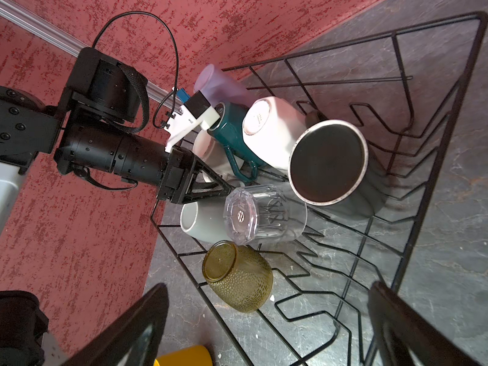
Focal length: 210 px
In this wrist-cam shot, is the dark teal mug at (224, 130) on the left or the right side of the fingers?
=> Left
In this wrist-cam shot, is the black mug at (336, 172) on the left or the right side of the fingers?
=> Right
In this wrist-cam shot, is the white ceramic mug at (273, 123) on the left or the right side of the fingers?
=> Right
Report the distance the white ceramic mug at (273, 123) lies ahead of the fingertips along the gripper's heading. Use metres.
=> 0.176 m
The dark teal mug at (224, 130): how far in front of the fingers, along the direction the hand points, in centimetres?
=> 25.0 cm
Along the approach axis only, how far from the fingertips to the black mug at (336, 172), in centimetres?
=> 10.6 cm
